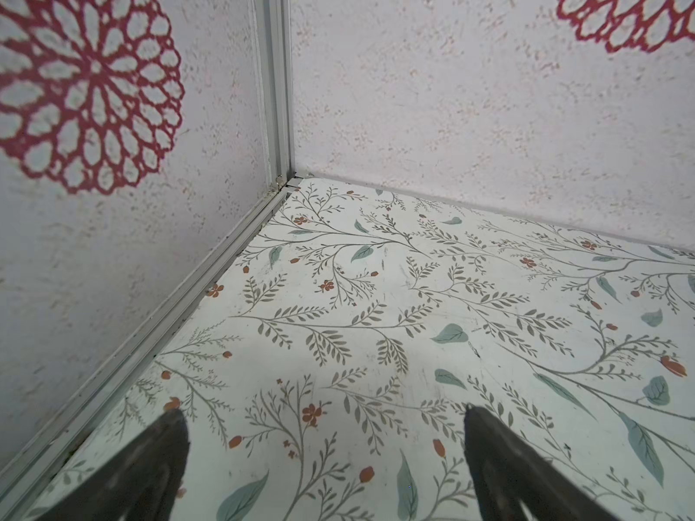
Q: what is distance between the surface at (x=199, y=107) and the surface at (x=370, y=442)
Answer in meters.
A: Roughly 0.338 meters.
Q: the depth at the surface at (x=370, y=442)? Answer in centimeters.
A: 19.3 centimeters from the camera.
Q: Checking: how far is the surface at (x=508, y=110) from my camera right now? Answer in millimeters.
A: I'd estimate 370 millimeters.
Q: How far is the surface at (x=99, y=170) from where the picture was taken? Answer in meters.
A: Depth: 0.223 meters.
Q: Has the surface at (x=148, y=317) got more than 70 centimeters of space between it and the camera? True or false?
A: false
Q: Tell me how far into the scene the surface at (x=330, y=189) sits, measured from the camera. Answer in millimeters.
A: I'd estimate 421 millimeters.
